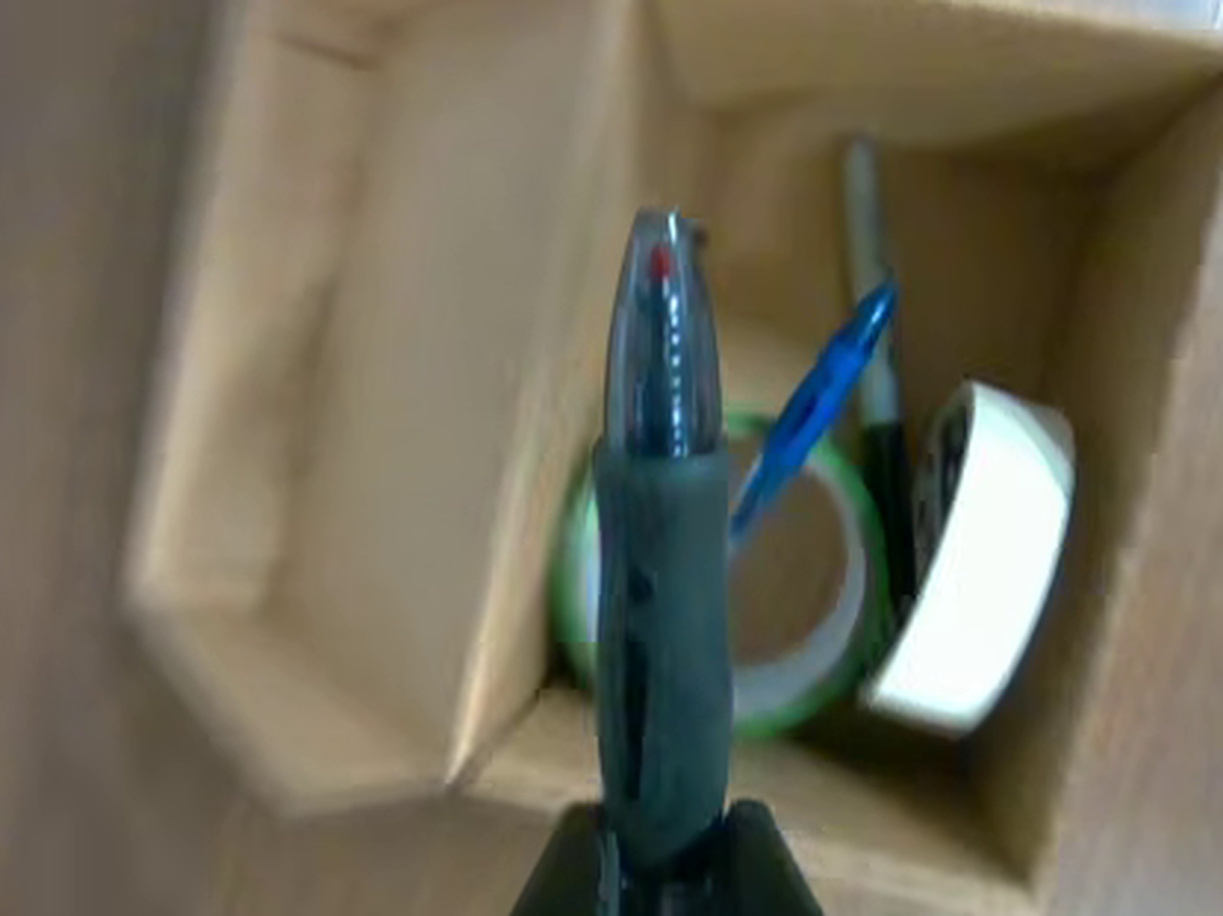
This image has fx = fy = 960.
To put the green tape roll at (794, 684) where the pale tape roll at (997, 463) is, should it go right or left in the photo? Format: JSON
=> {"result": "right"}
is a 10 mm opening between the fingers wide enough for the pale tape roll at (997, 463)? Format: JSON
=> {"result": false}
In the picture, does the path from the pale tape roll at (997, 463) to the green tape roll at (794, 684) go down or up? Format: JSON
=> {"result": "down"}
